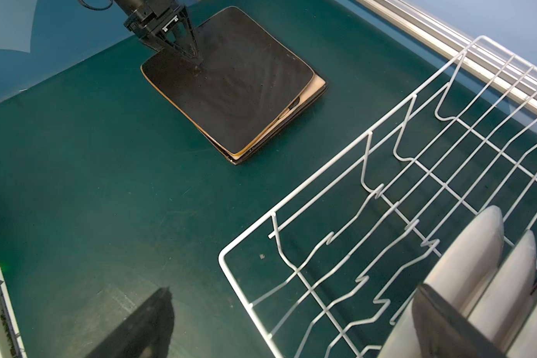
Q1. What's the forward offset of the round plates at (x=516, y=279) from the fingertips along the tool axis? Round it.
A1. 2 inches.

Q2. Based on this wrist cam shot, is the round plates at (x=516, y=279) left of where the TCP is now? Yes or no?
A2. No.

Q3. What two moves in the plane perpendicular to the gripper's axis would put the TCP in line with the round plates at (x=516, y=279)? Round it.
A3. 6 inches to the right, 2 inches down.

